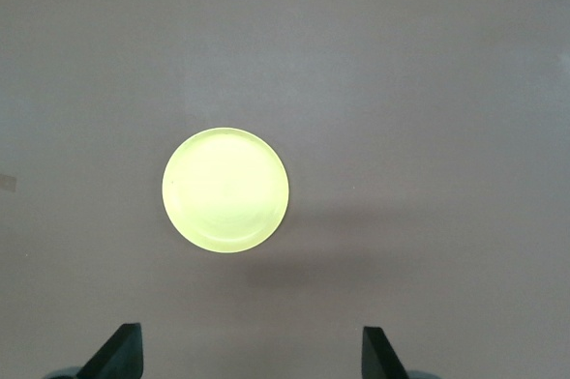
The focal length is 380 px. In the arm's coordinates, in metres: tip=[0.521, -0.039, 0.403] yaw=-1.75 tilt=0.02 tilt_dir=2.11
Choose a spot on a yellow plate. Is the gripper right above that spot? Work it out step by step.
Yellow plate: pixel (225, 186)
Where the gripper would land: (273, 203)
Error right in the image ≈ -0.073 m
Error up in the image ≈ 0.026 m
Image right, in the arm's axes = (cos(yaw), sin(yaw)) = (cos(-1.75), sin(-1.75)) = (-0.178, -0.984)
Image up, in the arm's axes = (-sin(yaw), cos(yaw)) = (0.984, -0.178)
Move = error right * image right + error up * image up = -0.073 * (-0.178, -0.984) + 0.026 * (0.984, -0.178) = (0.039, 0.067) m
Target = tip + move = (0.521, -0.039) + (0.039, 0.067) = (0.560, 0.028) m
Length of the move = sqrt(0.039^2 + 0.067^2) = 0.078 m
Lined up (within 0.02 m)? 0.078 >= 0.02, so no
